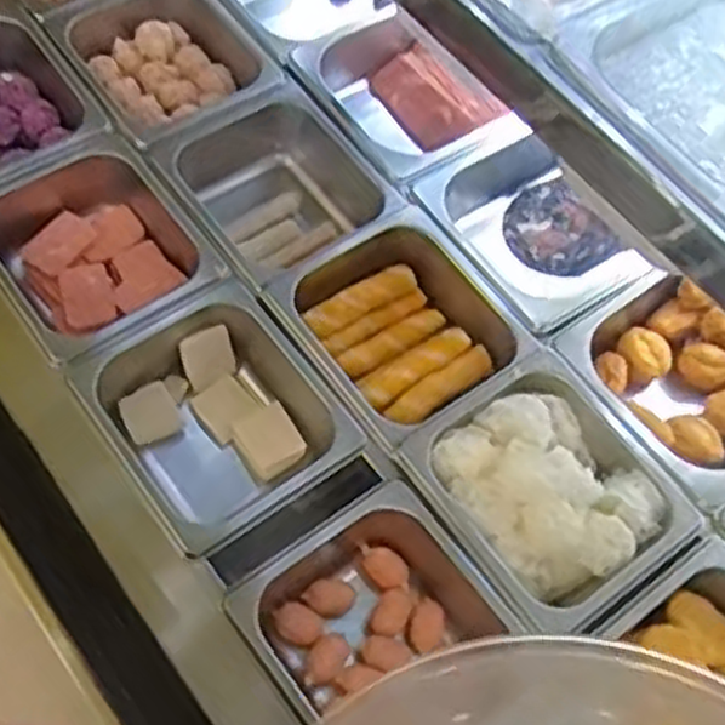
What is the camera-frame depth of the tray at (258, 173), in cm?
82.1
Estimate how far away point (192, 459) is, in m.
0.672
